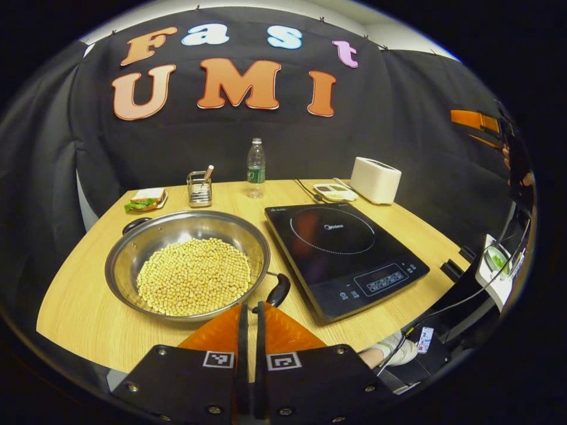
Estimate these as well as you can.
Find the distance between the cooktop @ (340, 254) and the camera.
about 32.6 cm
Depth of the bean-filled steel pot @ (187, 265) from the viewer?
about 28.9 cm
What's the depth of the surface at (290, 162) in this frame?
about 93.1 cm
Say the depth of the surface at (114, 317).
about 15.9 cm
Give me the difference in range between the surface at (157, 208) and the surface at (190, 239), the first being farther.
about 17.0 cm
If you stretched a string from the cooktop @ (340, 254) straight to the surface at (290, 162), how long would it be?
about 71.6 cm
